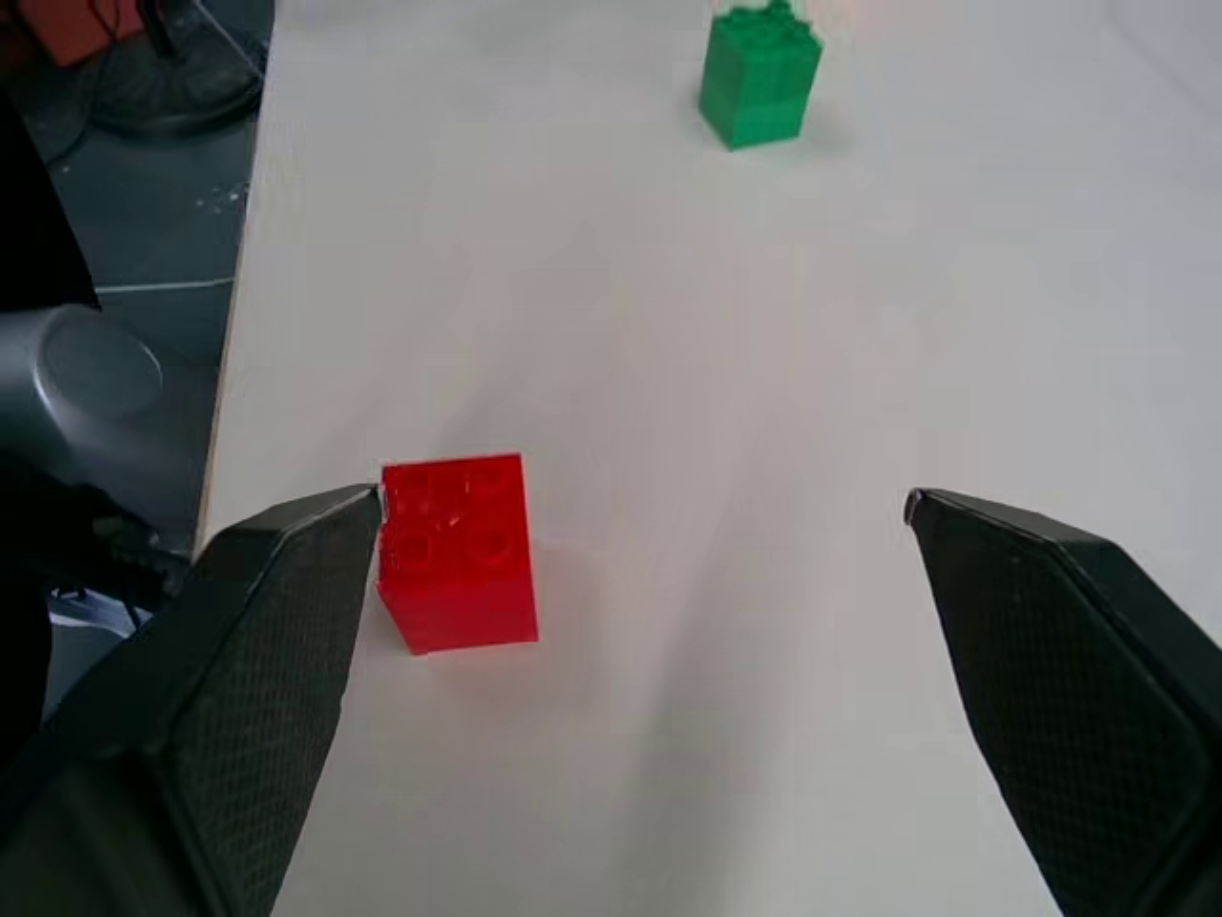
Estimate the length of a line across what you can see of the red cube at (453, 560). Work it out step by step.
True size: about 4.3 cm
Edges: (444, 460), (461, 647)
Size in pixels = sqrt((461 - 444)^2 + (647 - 460)^2) = 188 px
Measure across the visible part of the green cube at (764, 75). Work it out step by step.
True size: about 4.1 cm
Edges: (704, 64), (811, 84)
Size in pixels = sqrt((811 - 704)^2 + (84 - 64)^2) = 109 px
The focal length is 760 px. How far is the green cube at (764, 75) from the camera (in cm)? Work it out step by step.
Depth = focal length * true size / size in pixels = 760 * 4.1 / 109 = 28.6 cm
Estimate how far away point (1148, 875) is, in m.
0.06
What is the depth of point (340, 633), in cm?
8.6
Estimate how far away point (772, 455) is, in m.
0.21
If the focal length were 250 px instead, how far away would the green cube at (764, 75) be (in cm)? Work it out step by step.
Depth = focal length * true size / size in pixels = 250 * 4.1 / 109 = 9.4 cm
